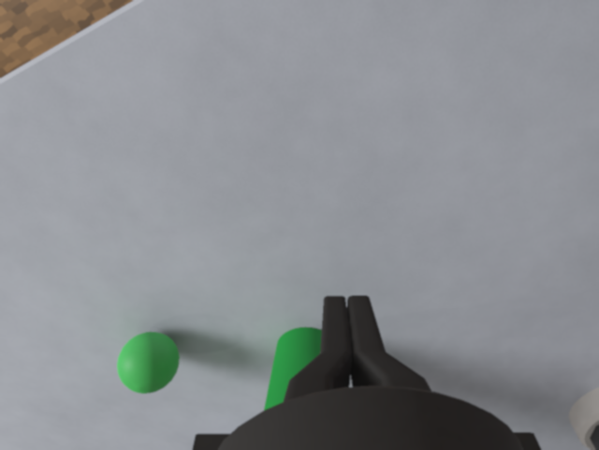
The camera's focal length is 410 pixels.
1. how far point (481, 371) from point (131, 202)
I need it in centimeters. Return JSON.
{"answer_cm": 29.3}
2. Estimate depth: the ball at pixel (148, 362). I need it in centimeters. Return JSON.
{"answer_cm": 28.1}
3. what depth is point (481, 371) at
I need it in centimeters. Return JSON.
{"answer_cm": 33.1}
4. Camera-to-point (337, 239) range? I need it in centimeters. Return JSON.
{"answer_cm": 25.8}
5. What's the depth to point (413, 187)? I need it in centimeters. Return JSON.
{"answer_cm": 23.5}
